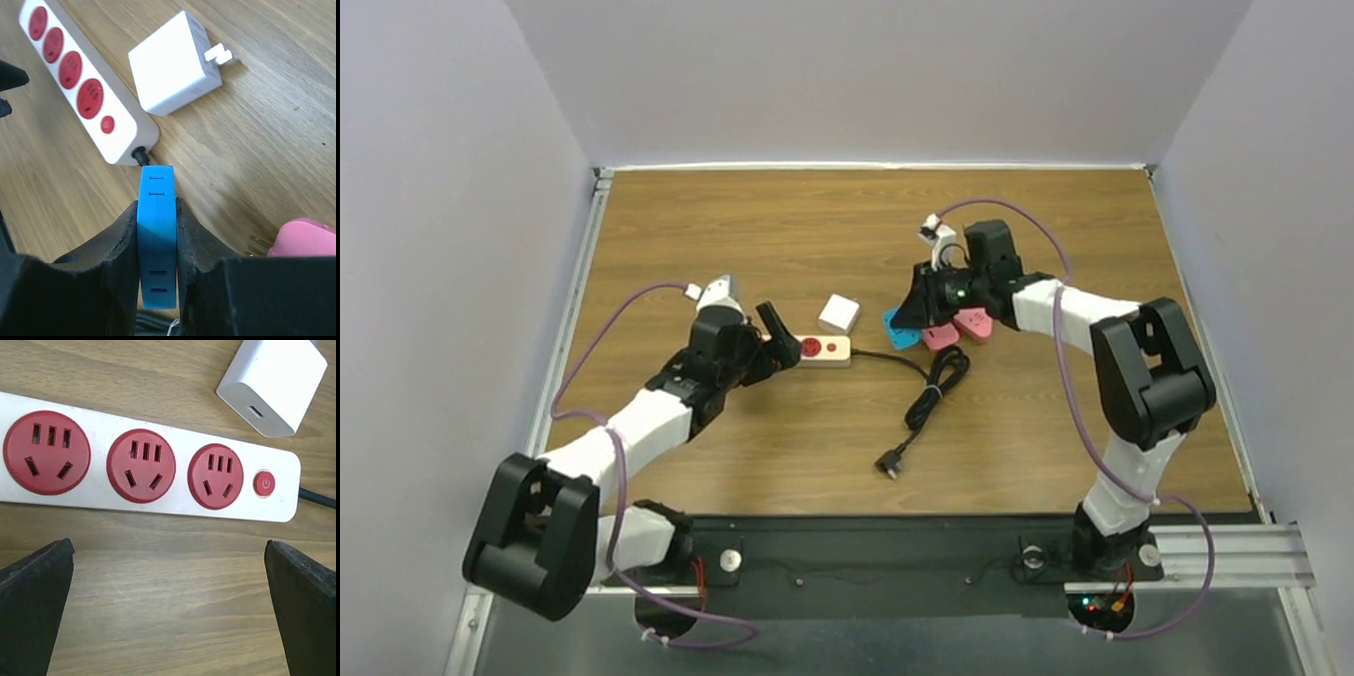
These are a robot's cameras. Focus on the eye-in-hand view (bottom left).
Query: Please check if the fingers are aligned to the white charger cube seen at 272,375 within 4 cm. Return a boolean.
Result: false
Query: How far does the hand need to go straight ahead to be even with the power strip seen at 89,426? Round it.
Result: Along the tool axis, the power strip seen at 89,426 sits beyond the tool tip by 5 cm.
Query: Would the gripper have to move left or right to meet the power strip seen at 89,426?
Result: The power strip seen at 89,426 lies to the gripper's left.
Query: hand lined up w/ the red switch seen at 264,484 to within 4.5 cm? Return a boolean.
Result: false
Query: How deep is the red switch seen at 264,484 relative to the fingertips, in the gripper's pointing direction? Round it.
Result: Looking down the gripper's axis, the fingertips are behind the red switch seen at 264,484 by 7 cm.
Query: If the hand keeps moving straight where it points, how far until the fingertips are level with the white charger cube seen at 272,375? Round it.
Result: The white charger cube seen at 272,375 lies ahead of the gripper tips, along the gripper axis, by 12 cm.
